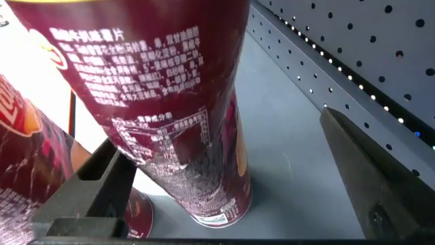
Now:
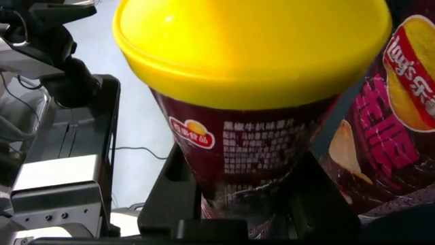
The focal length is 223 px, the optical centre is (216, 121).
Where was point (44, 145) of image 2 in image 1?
out of view
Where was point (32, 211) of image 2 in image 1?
out of view
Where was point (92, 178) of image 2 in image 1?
out of view
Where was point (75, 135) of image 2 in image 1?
out of view
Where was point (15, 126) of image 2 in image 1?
out of view
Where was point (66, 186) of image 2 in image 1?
out of view
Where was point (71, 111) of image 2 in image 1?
out of view
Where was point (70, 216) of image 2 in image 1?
out of view
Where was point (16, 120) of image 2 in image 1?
out of view
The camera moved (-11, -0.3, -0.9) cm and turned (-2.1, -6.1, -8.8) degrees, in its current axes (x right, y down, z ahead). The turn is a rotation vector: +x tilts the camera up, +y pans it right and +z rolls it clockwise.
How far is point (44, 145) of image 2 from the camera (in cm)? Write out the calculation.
Same point in image 1: out of view, so can't triangulate
Estimated depth ≈ 41.5 cm
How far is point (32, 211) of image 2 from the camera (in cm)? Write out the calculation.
Same point in image 1: out of view, so can't triangulate
Estimated depth ≈ 37.0 cm
